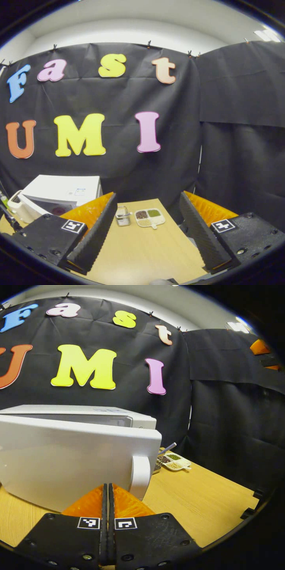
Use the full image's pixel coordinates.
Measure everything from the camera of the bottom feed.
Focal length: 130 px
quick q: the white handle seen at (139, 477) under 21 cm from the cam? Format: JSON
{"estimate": true}
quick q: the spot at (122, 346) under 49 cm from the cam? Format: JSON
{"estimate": false}
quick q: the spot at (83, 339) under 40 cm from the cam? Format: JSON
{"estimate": false}
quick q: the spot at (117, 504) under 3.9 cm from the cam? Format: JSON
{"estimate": false}
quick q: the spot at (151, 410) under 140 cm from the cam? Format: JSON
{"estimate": true}
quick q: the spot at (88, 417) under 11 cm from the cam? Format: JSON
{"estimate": false}
